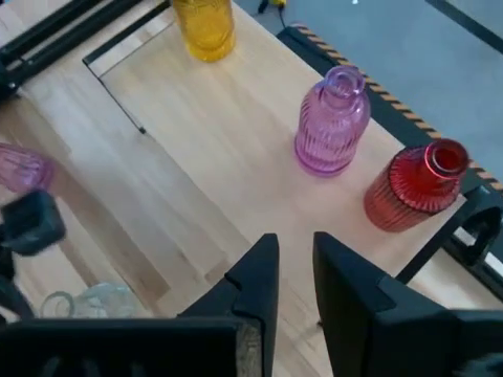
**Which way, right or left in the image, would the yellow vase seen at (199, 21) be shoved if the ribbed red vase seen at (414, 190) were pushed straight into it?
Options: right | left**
left

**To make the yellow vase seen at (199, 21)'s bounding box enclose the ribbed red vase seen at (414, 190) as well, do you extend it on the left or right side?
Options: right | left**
right

